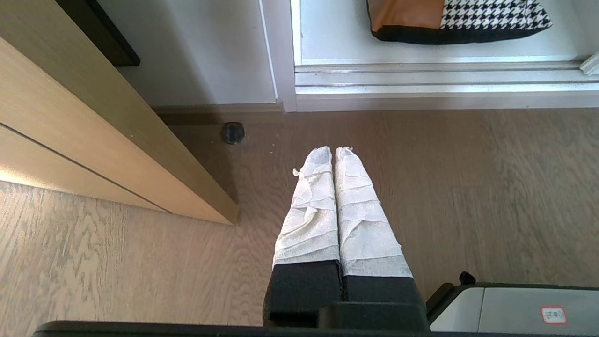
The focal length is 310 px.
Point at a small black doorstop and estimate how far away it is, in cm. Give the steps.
Location: (232, 133)
Edge pixels: (221, 133), (244, 133)
Apparent span = 244 - 221 = 23 px
Real span: about 6.3 cm
Depth = focal length * real span / apparent span = 310 * 6.3 / 23 = 84.9 cm
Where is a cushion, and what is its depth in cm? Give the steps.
Location: (454, 21)
Edge pixels: (369, 22), (552, 22)
Apparent span = 552 - 369 = 183 px
Real span: about 41.1 cm
Depth = focal length * real span / apparent span = 310 * 41.1 / 183 = 69.6 cm
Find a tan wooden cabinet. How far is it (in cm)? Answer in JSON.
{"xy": [94, 141], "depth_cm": 31.1}
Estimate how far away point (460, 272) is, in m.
0.69
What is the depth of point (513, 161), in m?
0.78
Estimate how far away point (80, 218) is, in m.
0.74
